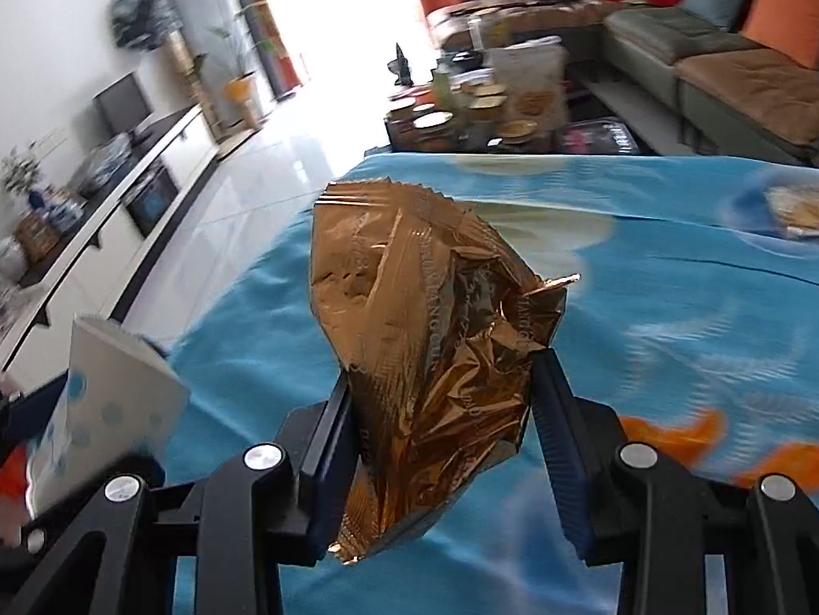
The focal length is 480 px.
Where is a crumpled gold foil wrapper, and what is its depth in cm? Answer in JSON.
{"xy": [437, 334], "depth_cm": 9.6}
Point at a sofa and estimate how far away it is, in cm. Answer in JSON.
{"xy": [798, 74], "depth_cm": 120.6}
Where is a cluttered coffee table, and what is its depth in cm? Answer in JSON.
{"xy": [492, 113], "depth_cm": 103.1}
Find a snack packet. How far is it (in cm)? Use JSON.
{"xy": [806, 212], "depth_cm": 27.2}
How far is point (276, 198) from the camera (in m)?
2.293
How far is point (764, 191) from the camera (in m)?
0.308
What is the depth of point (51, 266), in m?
1.387
